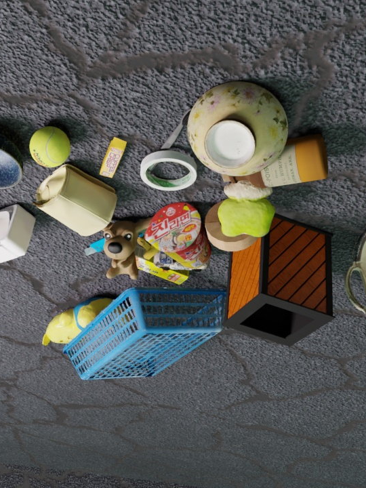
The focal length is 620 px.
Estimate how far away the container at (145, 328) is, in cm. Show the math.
Opposite edges: (82, 379), (218, 290)
Actual size parallel to the image plane ≈ 36.7 cm
Size in pixels = √((218 − 82)² + (379 − 290)²) = 163 px
Depth = focal length × actual size ÷ size in pixels = 620 × 36.7 ÷ 163 = 139.6 cm
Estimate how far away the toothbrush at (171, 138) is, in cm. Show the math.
Opposite edges: (188, 109), (153, 169)
Actual size parallel to the image plane ≈ 11.0 cm
Size in pixels = √((188 − 153)² + (169 − 109)²) = 69 px
Depth = focal length × actual size ÷ size in pixels = 620 × 11.0 ÷ 69 = 98.8 cm
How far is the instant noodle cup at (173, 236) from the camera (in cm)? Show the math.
Opposite edges: (151, 217), (210, 254)
Actual size parallel to the image plane ≈ 12.8 cm
Size in pixels = √((210 − 151)² + (254 − 217)²) = 70 px
Depth = focal length × actual size ÷ size in pixels = 620 × 12.8 ÷ 70 = 113.4 cm
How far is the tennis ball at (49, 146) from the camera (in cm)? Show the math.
Opposite edges: (49, 125), (49, 168)
Actual size parallel to the image plane ≈ 6.8 cm
Size in pixels = 168 − 125 = 43 px
Depth = focal length × actual size ÷ size in pixels = 620 × 6.8 ÷ 43 = 98.0 cm
